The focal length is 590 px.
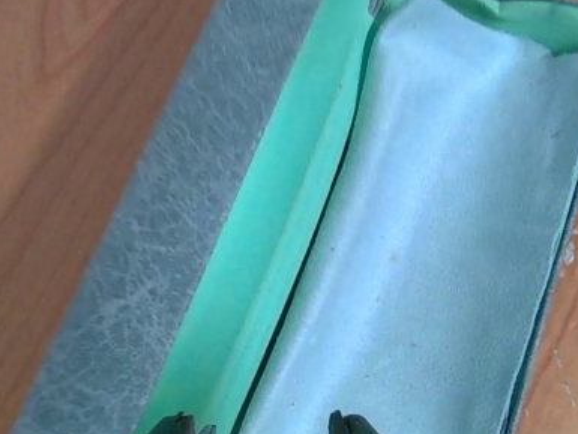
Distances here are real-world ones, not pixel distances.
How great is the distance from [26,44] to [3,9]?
1.8 centimetres

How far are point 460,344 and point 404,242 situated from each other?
3.0 cm

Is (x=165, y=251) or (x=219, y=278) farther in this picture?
(x=219, y=278)

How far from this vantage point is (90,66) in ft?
0.627

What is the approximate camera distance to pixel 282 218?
14.9 centimetres

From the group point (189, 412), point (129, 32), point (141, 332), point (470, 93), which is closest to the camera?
point (141, 332)

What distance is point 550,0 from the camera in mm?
168

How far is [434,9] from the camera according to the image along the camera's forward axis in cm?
16.7

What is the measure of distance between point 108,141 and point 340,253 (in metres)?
0.082

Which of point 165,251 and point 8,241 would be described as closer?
point 165,251

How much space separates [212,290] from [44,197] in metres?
0.075

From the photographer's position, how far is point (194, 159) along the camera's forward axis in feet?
0.286

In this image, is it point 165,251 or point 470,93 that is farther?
point 470,93

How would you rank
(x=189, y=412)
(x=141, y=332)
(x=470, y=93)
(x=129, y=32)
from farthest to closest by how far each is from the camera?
(x=129, y=32)
(x=470, y=93)
(x=189, y=412)
(x=141, y=332)

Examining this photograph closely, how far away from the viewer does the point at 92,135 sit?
18.3 cm

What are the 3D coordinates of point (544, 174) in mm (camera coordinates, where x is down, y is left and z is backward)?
(-11, -66, -157)

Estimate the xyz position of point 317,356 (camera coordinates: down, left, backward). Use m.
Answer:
(0.035, -0.007, -0.147)

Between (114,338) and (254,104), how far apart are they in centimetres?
4.0

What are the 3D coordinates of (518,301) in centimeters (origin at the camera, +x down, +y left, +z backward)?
(2.1, -5.6, -14.6)

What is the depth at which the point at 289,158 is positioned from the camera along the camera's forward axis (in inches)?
6.01

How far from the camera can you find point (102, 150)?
181 mm

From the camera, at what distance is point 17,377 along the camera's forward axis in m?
0.159

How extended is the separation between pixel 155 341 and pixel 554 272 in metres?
0.105
